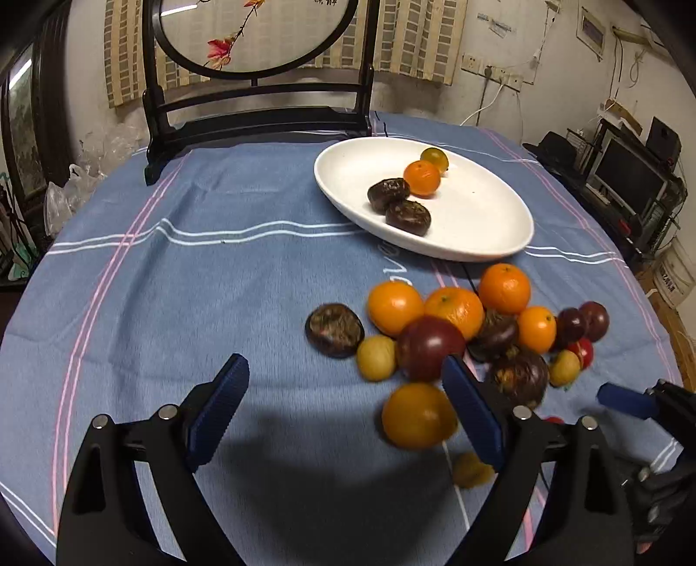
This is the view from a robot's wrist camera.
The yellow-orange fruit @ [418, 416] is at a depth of 11.5cm.
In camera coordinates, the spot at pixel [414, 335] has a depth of 12.8cm.
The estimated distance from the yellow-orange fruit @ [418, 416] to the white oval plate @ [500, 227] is 24.8cm.
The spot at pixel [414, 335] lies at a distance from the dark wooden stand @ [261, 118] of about 39.3cm.
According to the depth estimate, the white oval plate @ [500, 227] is 26.7cm from the camera.
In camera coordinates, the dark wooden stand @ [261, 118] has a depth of 34.3cm.
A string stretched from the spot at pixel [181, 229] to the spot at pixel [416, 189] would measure 25.7cm.
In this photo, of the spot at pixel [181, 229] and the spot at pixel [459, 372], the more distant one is the spot at pixel [181, 229].
